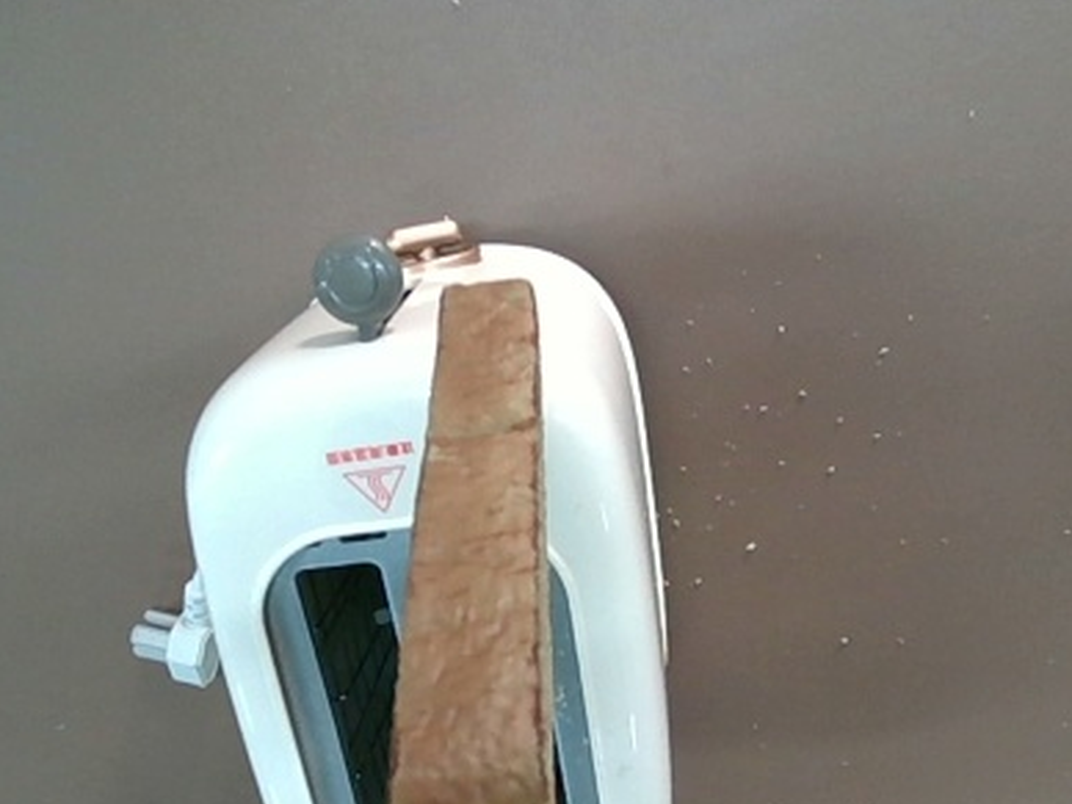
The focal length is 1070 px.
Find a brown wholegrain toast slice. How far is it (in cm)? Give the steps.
Pixel: (479, 708)
Opposite edges: (396, 723), (551, 723)
Span in the image = 551 - 396 = 155 px
Real span ≈ 1.8 cm
Distance = focal length * real span / span in the image = 1070 * 1.8 / 155 = 12.4 cm
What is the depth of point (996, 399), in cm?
43.8
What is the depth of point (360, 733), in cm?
33.3
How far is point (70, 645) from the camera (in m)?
0.500
